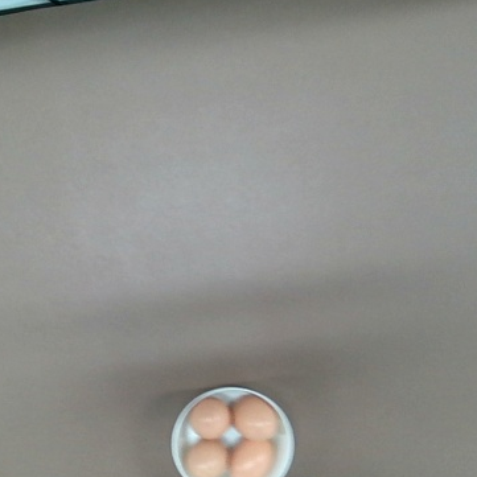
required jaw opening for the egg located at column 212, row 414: 4.1 cm.
